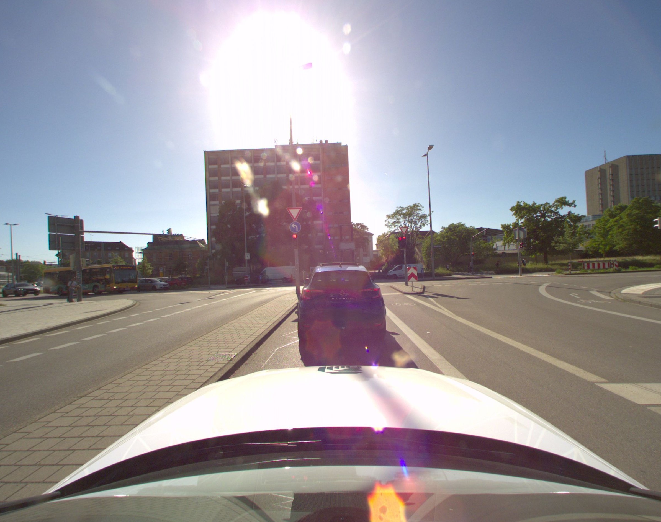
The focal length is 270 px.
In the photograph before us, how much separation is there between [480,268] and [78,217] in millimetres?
49324

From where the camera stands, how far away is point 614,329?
5.79m

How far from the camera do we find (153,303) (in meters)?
15.6

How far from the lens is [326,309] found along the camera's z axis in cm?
506

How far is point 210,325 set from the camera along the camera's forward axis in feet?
24.2

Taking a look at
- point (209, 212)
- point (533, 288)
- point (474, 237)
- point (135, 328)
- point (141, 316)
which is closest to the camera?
point (135, 328)

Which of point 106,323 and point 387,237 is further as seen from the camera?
point 387,237

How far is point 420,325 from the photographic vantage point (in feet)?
22.0

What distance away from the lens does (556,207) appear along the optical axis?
146 feet

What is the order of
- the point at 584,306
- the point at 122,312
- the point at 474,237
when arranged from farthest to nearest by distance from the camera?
the point at 474,237, the point at 122,312, the point at 584,306

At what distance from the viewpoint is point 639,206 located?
45.3 m

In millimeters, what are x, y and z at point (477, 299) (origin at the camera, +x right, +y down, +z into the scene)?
(6100, 1558, 10976)

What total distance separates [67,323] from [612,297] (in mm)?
19688

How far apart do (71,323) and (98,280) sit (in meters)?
24.7

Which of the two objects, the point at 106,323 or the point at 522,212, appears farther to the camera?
the point at 522,212

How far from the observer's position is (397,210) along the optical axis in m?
66.6

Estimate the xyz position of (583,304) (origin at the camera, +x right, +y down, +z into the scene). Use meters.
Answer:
(8.60, 1.46, 8.94)

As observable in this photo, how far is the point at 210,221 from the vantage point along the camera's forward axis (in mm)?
80823

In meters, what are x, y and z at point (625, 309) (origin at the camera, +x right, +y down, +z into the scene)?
(8.94, 1.45, 7.94)

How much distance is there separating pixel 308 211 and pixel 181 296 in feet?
133

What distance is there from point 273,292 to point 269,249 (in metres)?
36.0

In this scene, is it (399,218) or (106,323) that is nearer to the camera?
(106,323)

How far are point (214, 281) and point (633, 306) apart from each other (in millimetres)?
50531
